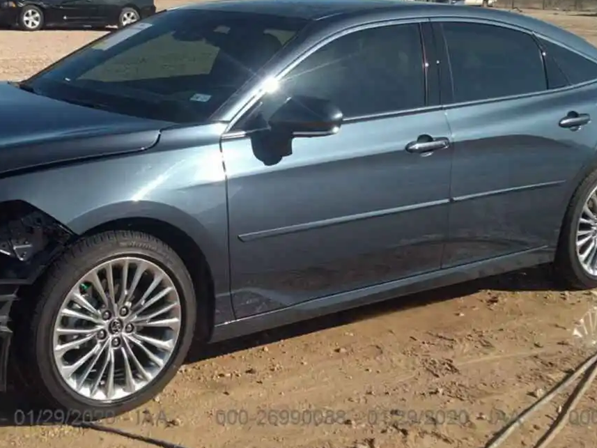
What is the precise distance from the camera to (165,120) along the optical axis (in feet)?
13.5

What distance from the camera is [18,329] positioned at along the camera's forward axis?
3.61 m

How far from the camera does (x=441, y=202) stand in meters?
4.80

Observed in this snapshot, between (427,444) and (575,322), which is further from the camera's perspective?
(575,322)

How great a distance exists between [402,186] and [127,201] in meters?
1.48

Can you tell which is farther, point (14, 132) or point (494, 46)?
point (494, 46)

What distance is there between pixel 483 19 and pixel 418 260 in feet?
4.74

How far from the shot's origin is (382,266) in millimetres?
4668

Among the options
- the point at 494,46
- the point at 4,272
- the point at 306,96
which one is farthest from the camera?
the point at 494,46

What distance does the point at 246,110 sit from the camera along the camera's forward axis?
419 cm

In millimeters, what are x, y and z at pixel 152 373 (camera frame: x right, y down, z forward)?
(-610, 621, 4003)

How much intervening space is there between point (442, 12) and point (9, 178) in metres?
2.58

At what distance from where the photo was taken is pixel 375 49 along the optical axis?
472 cm

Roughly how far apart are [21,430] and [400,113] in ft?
7.50

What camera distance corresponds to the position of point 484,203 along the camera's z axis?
5022 millimetres

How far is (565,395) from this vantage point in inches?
176

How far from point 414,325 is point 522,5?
62936 mm

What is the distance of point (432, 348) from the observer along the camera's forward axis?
4890 millimetres

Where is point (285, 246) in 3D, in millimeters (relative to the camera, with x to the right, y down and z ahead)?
(-59, 99, 4246)

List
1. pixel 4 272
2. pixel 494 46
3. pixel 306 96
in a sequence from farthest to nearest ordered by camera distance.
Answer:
pixel 494 46
pixel 306 96
pixel 4 272

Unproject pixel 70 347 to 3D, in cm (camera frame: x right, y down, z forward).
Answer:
(-89, 48, 370)

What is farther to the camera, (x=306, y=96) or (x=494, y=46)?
(x=494, y=46)

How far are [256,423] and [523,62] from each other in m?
2.62
